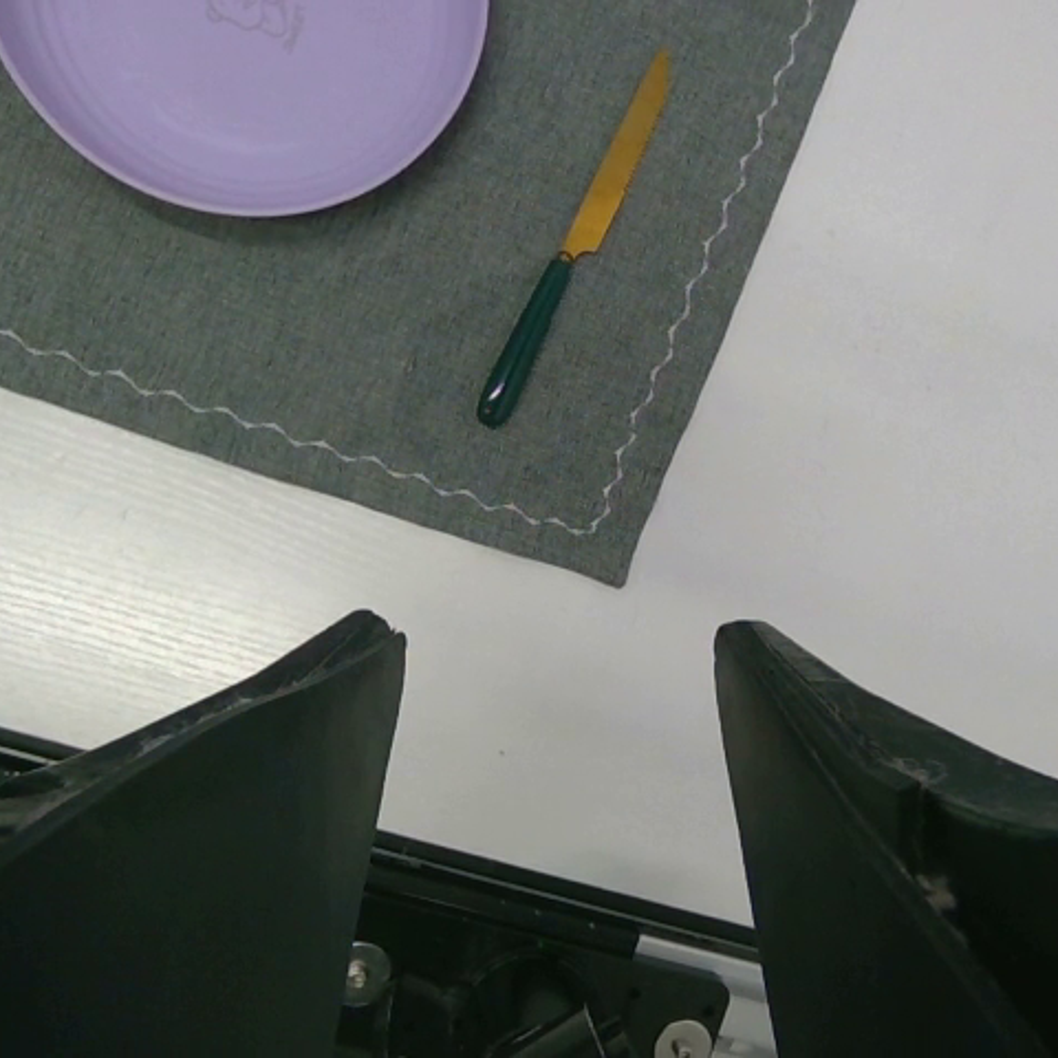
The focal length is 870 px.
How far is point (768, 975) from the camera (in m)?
0.113
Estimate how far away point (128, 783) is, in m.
0.072
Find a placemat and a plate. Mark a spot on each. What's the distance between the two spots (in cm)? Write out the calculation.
Placemat: pixel (309, 331), depth ~ 38.2 cm
Plate: pixel (236, 80), depth ~ 36.7 cm
Gap across the image ~ 10.8 cm
Depth gap = 38.2 - 36.7 = 1.5 cm
Straight-line distance = sqrt(gap across the image**2 + depth gap**2) = sqrt(10.8**2 + 1.5**2) = 10.9 cm
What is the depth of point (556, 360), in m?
0.403
